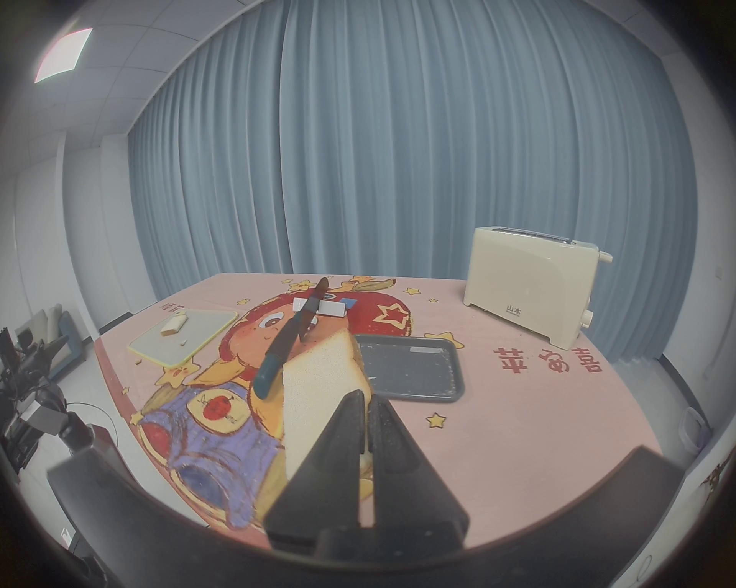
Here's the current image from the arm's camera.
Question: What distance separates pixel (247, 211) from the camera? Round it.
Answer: Approximately 119 cm

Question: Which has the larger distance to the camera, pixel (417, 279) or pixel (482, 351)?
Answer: Pixel (417, 279)

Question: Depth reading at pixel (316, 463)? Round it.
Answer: Approximately 5 cm

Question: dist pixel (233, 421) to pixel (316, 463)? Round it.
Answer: Approximately 21 cm

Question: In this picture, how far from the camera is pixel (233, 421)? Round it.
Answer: Approximately 18 cm

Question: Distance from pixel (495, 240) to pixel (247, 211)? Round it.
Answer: Approximately 145 cm

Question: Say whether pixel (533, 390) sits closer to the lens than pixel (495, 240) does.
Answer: Yep

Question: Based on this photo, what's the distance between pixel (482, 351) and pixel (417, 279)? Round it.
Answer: Approximately 31 cm

